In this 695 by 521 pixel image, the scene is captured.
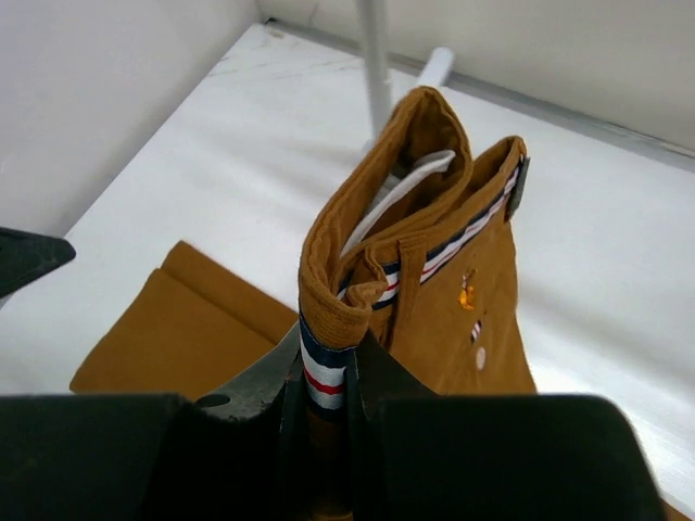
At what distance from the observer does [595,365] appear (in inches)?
16.58

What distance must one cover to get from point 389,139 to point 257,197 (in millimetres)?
458

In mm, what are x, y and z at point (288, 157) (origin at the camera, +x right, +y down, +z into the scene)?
(-84, -145, 589)

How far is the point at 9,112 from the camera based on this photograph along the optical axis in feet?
1.653

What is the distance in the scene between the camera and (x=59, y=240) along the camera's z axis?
0.245 metres

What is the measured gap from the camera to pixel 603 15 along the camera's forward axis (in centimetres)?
43.8

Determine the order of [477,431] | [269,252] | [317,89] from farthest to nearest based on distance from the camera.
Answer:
[317,89] > [269,252] > [477,431]

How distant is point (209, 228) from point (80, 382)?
0.239m

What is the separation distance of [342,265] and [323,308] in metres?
0.024

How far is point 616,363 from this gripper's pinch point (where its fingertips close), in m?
0.388

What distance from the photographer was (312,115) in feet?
2.008

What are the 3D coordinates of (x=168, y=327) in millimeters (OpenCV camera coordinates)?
(-217, 76, 513)

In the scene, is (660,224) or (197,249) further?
(197,249)

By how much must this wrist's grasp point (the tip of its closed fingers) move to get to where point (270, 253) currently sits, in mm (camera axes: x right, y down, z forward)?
(-92, -32, 385)

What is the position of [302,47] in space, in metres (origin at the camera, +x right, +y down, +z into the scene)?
(-0.074, -0.341, 0.672)

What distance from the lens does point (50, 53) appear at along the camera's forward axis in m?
0.512

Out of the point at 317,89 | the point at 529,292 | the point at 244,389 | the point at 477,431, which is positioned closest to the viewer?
the point at 477,431

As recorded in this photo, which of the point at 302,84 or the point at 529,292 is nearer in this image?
the point at 529,292

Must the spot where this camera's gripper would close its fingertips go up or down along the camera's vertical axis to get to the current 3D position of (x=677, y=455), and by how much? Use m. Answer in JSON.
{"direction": "down", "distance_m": 0.153}

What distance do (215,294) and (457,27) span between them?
1.497 feet

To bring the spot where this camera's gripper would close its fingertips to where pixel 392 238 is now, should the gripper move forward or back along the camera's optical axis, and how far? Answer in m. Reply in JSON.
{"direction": "back", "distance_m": 0.022}

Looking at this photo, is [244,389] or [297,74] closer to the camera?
[244,389]

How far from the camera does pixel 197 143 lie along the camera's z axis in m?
0.630

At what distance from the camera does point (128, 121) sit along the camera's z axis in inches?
24.90

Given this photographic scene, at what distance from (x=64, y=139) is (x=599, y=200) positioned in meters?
0.681

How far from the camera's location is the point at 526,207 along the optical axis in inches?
19.72

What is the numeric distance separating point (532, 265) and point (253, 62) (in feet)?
1.709
